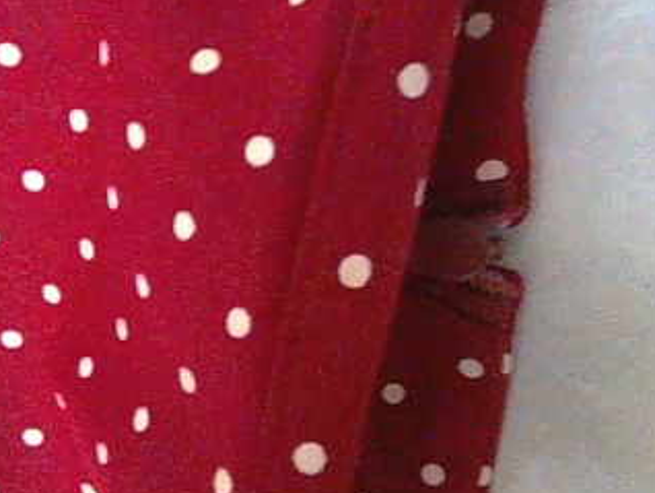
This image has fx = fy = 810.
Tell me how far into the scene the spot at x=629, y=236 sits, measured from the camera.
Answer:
10.5 cm.
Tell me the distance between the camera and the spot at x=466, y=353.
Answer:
11.1 cm.
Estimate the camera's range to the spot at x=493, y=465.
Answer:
11.3 cm.
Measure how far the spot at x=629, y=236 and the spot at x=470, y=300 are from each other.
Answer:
2.0 cm.
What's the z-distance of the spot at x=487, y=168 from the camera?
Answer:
10.7 cm.
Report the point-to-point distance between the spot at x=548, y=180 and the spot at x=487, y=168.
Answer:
0.8 cm.
